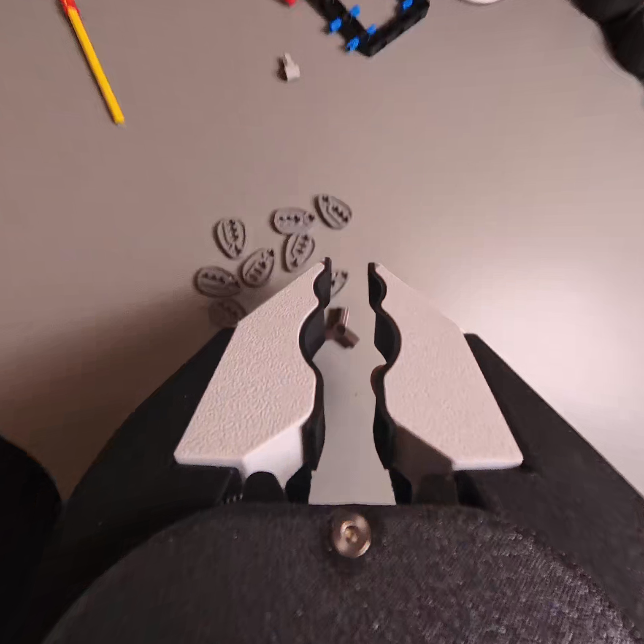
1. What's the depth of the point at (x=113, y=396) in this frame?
About 18.3cm
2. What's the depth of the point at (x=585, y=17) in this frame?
About 20.7cm
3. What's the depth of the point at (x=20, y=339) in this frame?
About 18.4cm
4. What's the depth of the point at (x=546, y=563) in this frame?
About 4.7cm
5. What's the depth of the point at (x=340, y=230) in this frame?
About 19.2cm
